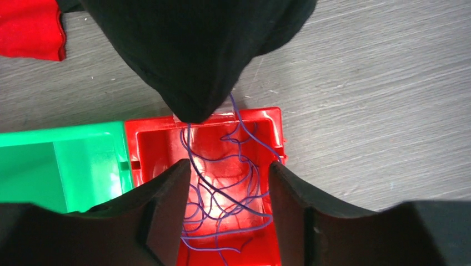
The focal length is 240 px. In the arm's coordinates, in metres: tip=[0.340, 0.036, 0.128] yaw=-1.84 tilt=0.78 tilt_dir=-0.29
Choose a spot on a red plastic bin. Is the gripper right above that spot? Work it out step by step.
Red plastic bin: pixel (158, 151)
Spot straight below the gripper: (227, 142)
Error right in the picture ≈ -0.066 m
Error up in the picture ≈ -0.003 m
Picture right, in the arm's axes = (cos(yaw), sin(yaw)) = (cos(-1.84), sin(-1.84)) = (-0.266, -0.964)
Picture up, in the arm's axes = (-sin(yaw), cos(yaw)) = (0.964, -0.266)
Move = error right × picture right + error up × picture up = -0.066 × (-0.266, -0.964) + (-0.003) × (0.964, -0.266) = (0.015, 0.064) m
Goal = tip + move = (0.340, 0.036) + (0.015, 0.064) = (0.355, 0.100) m
Distance to move = √(0.015² + 0.064²) = 0.066 m
Lined up (within 0.02 m)? 0.066 ≥ 0.02, so no
